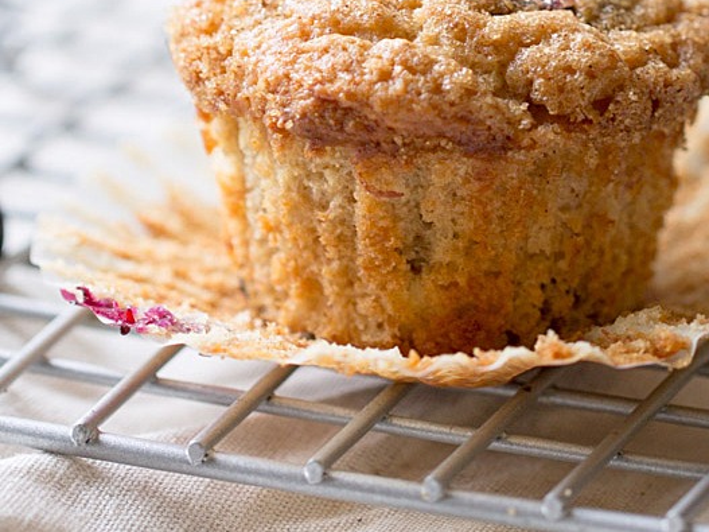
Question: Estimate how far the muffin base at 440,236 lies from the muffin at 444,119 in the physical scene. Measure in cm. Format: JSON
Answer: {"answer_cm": 2.1}

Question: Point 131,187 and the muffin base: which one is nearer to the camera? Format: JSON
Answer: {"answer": "muffin base"}

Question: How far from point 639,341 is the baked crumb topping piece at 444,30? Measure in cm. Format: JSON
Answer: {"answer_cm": 5.1}

